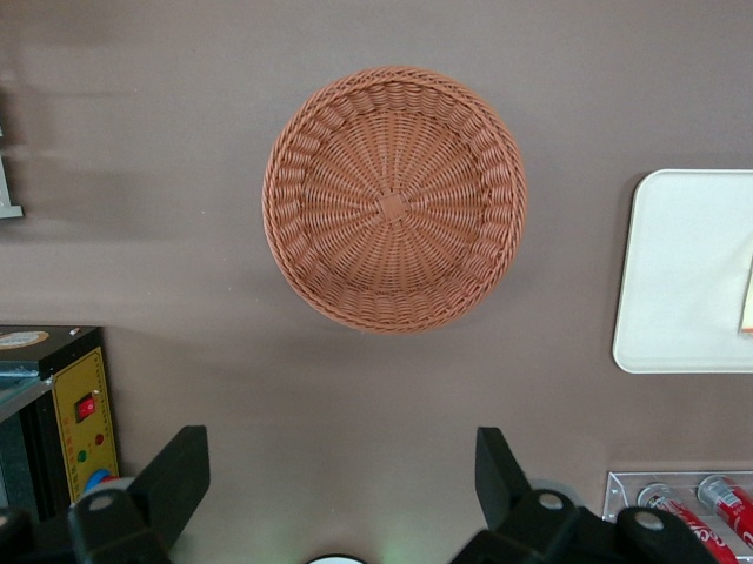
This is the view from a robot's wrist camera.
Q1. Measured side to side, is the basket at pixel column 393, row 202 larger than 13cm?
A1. yes

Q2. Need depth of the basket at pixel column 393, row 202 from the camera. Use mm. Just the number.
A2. 543

